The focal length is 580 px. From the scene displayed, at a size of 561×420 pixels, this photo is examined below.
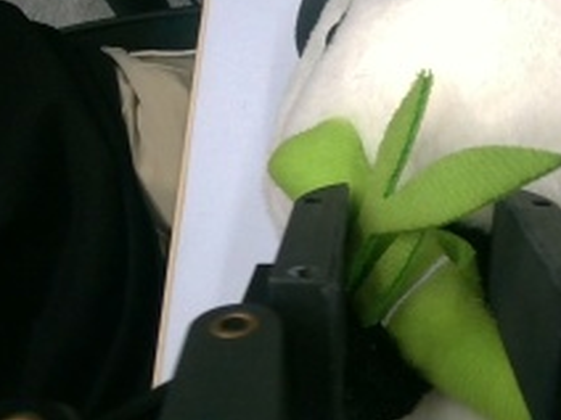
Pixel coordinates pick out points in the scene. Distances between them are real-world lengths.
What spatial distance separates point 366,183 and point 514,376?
3.6 cm

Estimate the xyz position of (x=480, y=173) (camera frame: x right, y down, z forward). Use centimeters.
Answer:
(2.9, -0.5, 7.9)

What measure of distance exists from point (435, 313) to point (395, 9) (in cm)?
5.9

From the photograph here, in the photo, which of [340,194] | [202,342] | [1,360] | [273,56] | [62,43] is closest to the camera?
[202,342]

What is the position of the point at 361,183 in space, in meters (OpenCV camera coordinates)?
(0.013, -0.004, 0.090)

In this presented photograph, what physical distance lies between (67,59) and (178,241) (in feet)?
0.631

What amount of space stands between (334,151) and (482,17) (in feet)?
0.129

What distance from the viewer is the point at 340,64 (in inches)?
4.30

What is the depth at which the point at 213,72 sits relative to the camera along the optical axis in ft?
0.810

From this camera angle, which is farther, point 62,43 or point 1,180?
point 62,43

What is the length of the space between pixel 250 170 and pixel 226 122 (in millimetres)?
24

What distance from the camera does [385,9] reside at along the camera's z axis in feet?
0.359

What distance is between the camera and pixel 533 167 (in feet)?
0.251

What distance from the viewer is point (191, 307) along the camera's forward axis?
0.228 meters

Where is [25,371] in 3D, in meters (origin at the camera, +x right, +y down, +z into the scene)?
(-0.126, 0.081, 0.313)

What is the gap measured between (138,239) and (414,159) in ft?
0.915

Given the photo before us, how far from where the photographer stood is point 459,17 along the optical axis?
0.101 metres

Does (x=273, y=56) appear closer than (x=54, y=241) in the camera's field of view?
Yes

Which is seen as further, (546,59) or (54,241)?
(54,241)

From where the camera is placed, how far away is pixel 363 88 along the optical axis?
9.2cm

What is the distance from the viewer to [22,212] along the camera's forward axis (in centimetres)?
31.3

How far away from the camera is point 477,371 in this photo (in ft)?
0.263

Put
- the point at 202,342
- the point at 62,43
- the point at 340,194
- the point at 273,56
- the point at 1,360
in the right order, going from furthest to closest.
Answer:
the point at 62,43
the point at 1,360
the point at 273,56
the point at 340,194
the point at 202,342
